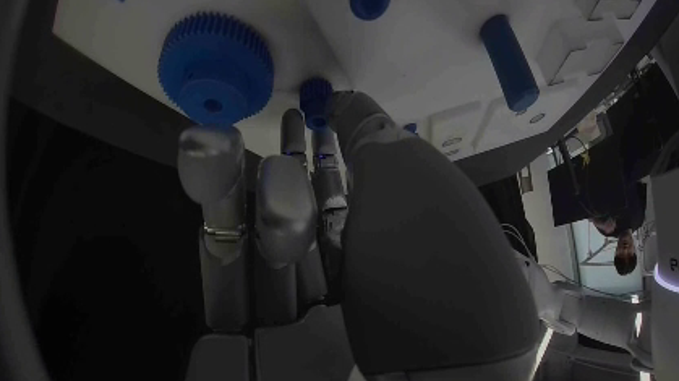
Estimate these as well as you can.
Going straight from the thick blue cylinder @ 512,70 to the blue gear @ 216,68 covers 13.5 centimeters.
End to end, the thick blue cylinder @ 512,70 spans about 3.9 centimeters.
